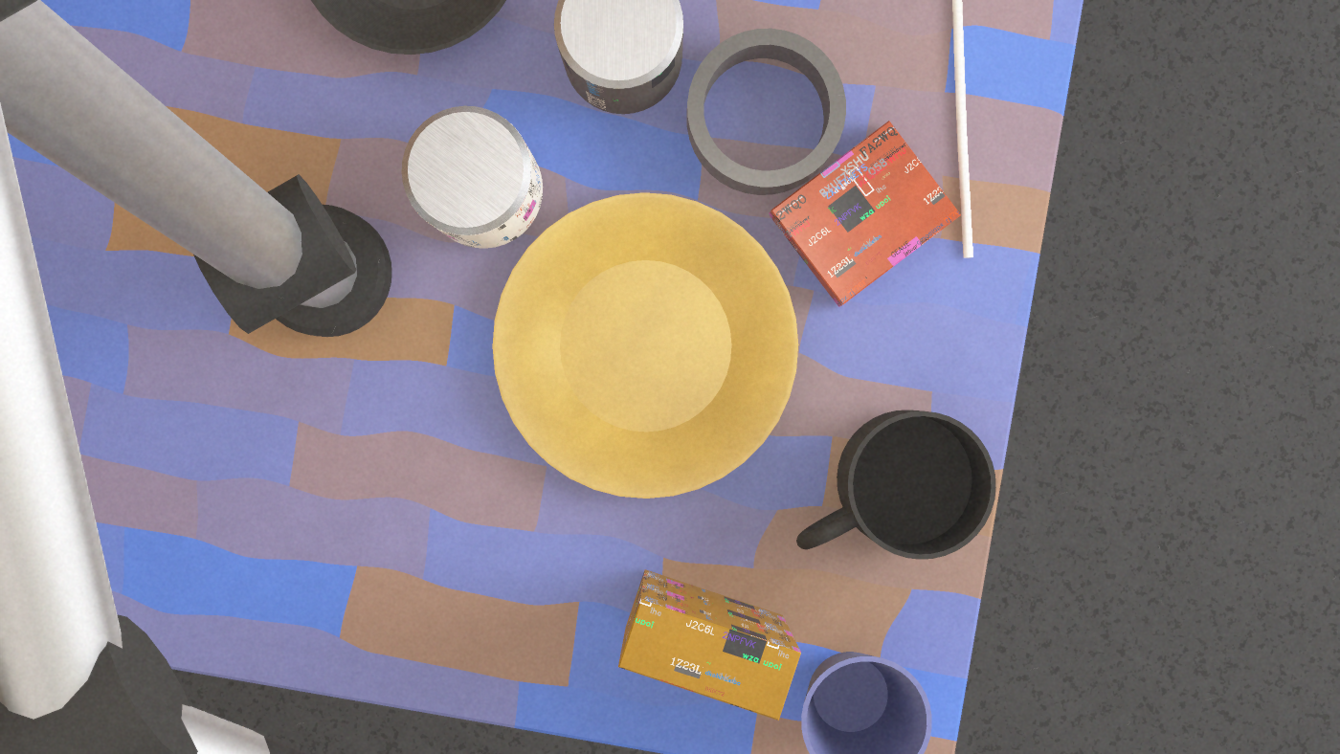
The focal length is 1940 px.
Camera distance of pixel (1138, 307)?
[A] 390cm [B] 187cm
Answer: [B] 187cm
Camera distance of the can @ (620, 51)?
[A] 41cm [B] 25cm [C] 67cm [D] 110cm
Answer: [D] 110cm
Camera distance of the mug @ (911, 486)?
[A] 58cm [B] 252cm [C] 28cm [D] 121cm
Answer: [D] 121cm
Camera distance of pixel (902, 471)?
[A] 27cm [B] 121cm [C] 252cm [D] 58cm
Answer: [B] 121cm
Camera distance of pixel (728, 455)?
[A] 119cm [B] 286cm [C] 185cm
Answer: [A] 119cm
Camera distance of pixel (395, 27)?
[A] 476cm [B] 120cm [C] 239cm [D] 947cm
Answer: [B] 120cm
